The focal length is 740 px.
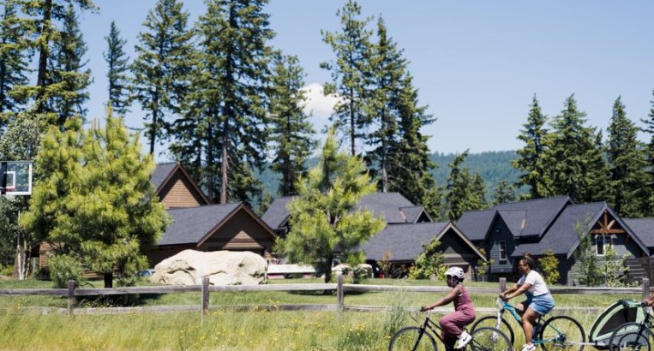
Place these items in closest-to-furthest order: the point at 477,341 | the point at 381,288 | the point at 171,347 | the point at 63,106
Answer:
the point at 477,341, the point at 171,347, the point at 381,288, the point at 63,106

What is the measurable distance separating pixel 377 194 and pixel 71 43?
31.7 m

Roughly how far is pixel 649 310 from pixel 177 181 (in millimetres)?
39107

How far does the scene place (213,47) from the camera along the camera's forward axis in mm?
56894

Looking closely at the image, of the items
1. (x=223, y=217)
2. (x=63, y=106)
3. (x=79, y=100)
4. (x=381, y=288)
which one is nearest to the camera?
(x=381, y=288)

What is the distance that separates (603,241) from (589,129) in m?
25.3

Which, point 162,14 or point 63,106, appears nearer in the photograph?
point 63,106

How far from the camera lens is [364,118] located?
67.6 m

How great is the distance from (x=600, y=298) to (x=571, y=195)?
147 ft

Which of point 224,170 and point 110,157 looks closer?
point 110,157

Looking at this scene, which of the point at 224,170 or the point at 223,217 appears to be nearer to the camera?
the point at 223,217

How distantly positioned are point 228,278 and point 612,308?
20.1m

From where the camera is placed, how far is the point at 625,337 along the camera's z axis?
39.6 feet

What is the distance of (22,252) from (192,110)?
21.7 m

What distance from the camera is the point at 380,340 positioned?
1451 cm

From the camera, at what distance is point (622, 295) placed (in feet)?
85.7

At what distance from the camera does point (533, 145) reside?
244 ft

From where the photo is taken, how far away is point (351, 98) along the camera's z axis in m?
67.2

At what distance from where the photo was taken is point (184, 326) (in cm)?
1577

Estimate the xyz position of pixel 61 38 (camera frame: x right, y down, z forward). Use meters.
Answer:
(-12.65, -6.56, 35.70)

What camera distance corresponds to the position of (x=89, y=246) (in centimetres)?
2670

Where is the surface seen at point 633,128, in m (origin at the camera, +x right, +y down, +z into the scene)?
(32.67, -4.98, 77.98)

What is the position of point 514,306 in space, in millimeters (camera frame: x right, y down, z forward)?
(3232, 2250, 12719)
